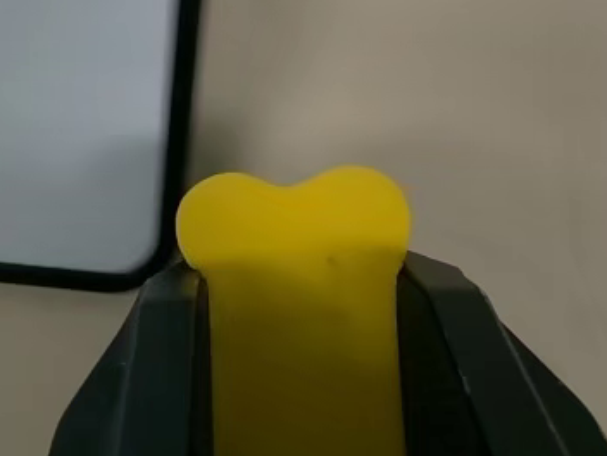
Query: Distance of the spot at (123,405) from the lens, in centimeters? Tell me briefly.
Result: Somewhere near 6.4 centimeters.
Query: Distance of the spot at (383,221) from the lens, in centimeters? Tell me briefly.
Result: Somewhere near 9.3 centimeters.
Query: Distance of the spot at (188,294) from the lens, in centimeters? Tell me briefly.
Result: Somewhere near 8.0 centimeters.
Query: Distance of the spot at (266,147) from the lens, in centimeters? Tell me briefly.
Result: Somewhere near 13.8 centimeters.
Query: Distance of the spot at (212,332) from the lens, in centimeters? Tell me briefly.
Result: Somewhere near 8.5 centimeters.
Query: Distance of the spot at (433,315) from the lens, in centimeters? Tell me briefly.
Result: Somewhere near 7.8 centimeters.
Query: How far off is the spot at (249,213) from the spot at (188,294), in centimeters? Tell me briefly.
Result: Close to 1.6 centimeters.
Query: Please report the distance between the lens and the spot at (249,213). Answer in centimeters. Tell me briefly.
Result: Around 9.1 centimeters.
